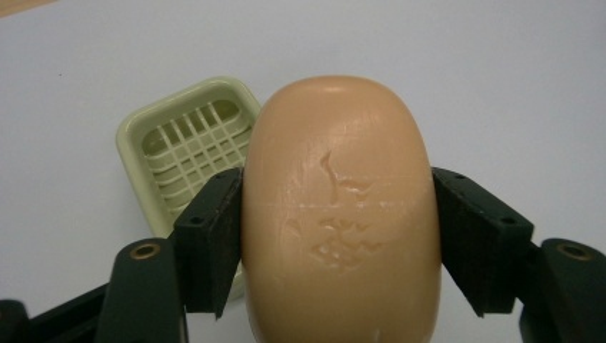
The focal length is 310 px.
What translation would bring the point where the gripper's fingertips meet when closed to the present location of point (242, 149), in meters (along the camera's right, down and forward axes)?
(-0.049, -0.022, 0.085)

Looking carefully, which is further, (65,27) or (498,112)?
(65,27)

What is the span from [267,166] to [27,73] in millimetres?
270

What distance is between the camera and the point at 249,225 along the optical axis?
0.080 metres

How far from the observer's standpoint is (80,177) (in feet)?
0.668

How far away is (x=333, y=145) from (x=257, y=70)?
186 millimetres

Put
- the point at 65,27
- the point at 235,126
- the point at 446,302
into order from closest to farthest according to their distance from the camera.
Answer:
the point at 446,302 < the point at 235,126 < the point at 65,27

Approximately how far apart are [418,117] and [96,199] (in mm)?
226

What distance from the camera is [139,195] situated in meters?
0.165

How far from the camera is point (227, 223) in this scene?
7.7cm

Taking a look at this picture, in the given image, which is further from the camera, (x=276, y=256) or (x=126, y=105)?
(x=126, y=105)

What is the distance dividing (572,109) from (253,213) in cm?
27.1

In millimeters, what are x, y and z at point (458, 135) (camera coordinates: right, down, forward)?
(111, -26, 222)

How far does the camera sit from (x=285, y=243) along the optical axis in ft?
0.242

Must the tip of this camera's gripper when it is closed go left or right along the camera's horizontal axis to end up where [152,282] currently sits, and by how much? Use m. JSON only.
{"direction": "left", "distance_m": 0.037}

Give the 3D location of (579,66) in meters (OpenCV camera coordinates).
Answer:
(0.225, -0.086, 0.251)

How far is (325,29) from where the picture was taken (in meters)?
0.265

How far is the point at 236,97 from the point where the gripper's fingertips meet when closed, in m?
0.116

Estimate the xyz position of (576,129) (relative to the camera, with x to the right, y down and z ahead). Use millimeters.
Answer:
(200, -31, 225)

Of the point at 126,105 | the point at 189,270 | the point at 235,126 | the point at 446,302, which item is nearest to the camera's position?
the point at 189,270

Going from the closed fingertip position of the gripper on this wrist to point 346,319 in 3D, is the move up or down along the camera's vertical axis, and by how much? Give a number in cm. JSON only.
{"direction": "down", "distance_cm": 2.6}

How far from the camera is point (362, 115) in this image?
8.3 cm

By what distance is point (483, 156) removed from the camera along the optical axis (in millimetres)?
215

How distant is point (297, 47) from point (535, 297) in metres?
0.237

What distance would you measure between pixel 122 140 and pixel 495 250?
18.9 centimetres

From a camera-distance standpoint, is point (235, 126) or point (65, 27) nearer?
point (235, 126)

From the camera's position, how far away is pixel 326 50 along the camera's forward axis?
25.4 cm
